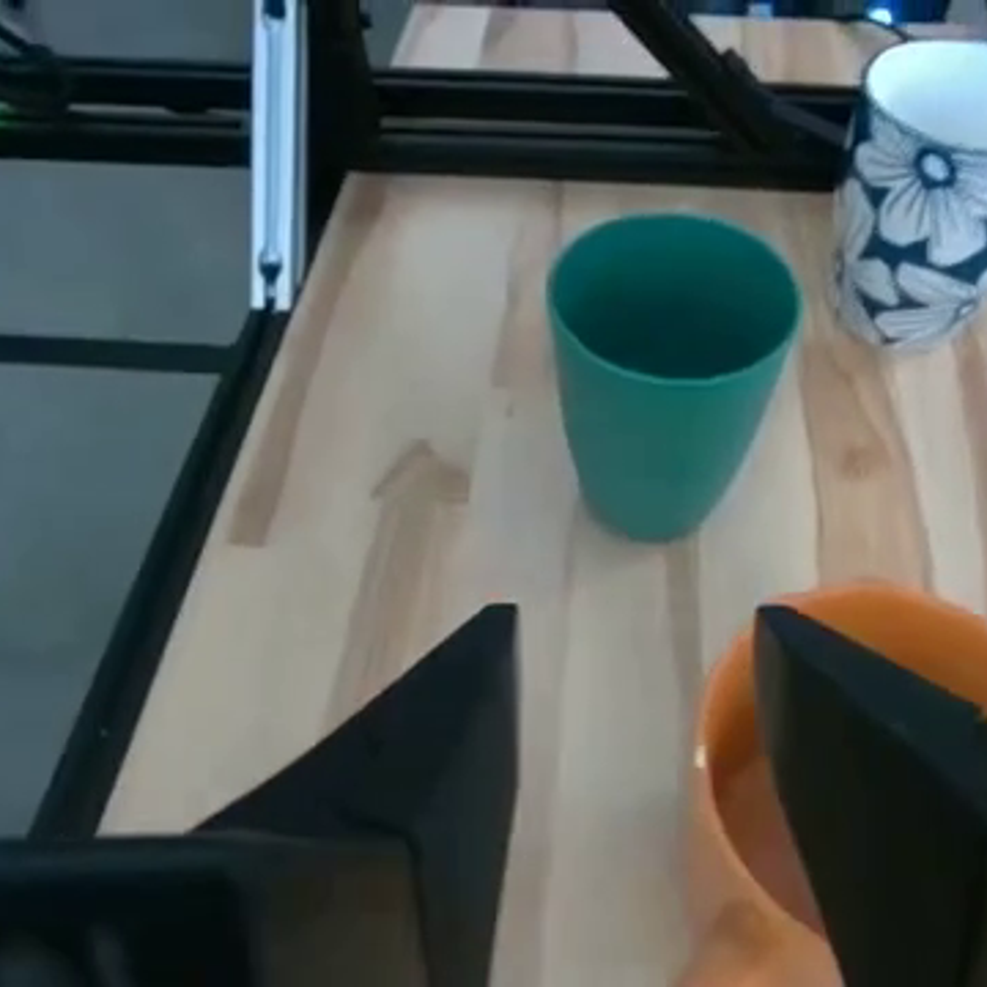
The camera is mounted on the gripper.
> Does the orange mug at 752,908 have to be pushed rightward to align with the gripper, assuming the gripper remains in place?
no
> For lining up with the dark green cup at 673,289, which lateral direction is correct for the gripper?
right
> Measured from the camera, is the dark green cup at 673,289 farther or closer than the orange mug at 752,908?
farther
> To decrease the distance from the orange mug at 752,908, which vertical direction in the image should the gripper take?
down
